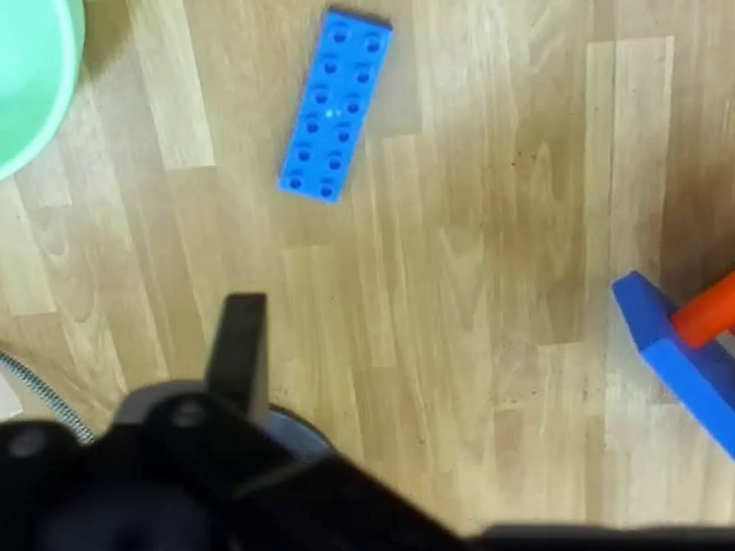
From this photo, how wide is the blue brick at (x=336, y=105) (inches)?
1.3 in
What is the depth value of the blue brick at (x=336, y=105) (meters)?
0.441 m
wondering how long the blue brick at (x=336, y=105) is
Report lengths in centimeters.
9.8 cm
